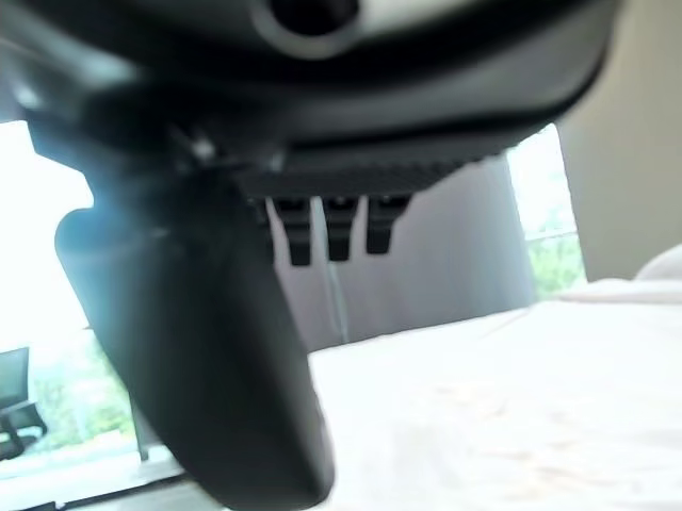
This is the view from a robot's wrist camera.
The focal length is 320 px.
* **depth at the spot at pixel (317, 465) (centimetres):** 7
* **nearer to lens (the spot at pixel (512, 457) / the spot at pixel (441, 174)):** spot at pixel (441, 174)
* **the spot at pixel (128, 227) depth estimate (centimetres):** 5
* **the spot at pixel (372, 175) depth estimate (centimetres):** 7
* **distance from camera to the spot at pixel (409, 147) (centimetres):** 6
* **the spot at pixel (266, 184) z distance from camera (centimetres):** 7
